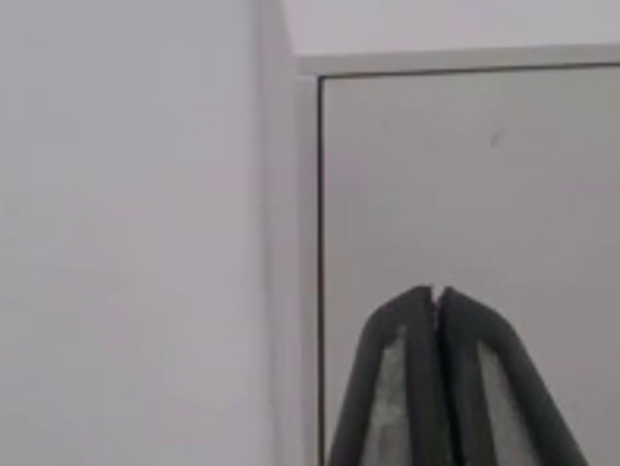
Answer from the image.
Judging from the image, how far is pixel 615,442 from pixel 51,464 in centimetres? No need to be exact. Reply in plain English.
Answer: Just about 57cm.
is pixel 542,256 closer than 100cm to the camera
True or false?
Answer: True
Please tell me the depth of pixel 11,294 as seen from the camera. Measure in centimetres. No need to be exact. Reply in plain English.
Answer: It's about 86cm away.
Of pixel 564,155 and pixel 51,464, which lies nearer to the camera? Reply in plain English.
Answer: It looks like pixel 564,155 is nearer.
